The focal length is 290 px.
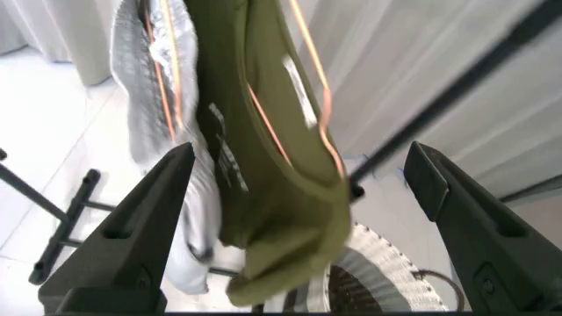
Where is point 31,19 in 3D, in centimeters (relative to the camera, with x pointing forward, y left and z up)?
(111.5, 96.5, 54.4)

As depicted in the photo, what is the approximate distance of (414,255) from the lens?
131.3cm

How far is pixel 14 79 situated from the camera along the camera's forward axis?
1225mm

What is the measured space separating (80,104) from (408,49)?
52.88 inches

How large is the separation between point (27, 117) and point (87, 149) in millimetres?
281

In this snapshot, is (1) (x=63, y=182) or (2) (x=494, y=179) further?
(2) (x=494, y=179)

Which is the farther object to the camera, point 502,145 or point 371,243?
point 502,145

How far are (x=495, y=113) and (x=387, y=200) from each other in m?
0.605

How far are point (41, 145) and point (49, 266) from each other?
1.603 feet

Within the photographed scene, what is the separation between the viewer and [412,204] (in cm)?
145.9

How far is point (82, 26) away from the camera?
108.4cm

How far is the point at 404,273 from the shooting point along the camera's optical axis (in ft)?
2.835

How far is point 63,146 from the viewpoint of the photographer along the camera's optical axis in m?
1.142

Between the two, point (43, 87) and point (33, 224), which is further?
point (43, 87)

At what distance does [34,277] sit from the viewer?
0.899 metres

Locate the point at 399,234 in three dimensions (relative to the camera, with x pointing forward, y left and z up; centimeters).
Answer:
(135.3, -59.6, -37.3)

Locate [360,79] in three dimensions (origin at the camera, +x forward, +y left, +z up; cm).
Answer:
(104.3, -31.2, 28.7)

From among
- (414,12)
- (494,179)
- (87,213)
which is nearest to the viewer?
(414,12)

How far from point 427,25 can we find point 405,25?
6.3cm

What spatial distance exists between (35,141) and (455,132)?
5.608 ft

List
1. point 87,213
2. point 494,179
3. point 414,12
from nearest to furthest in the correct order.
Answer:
1. point 414,12
2. point 87,213
3. point 494,179

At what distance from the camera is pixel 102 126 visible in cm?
122.7

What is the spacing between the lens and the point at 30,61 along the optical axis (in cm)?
128.7
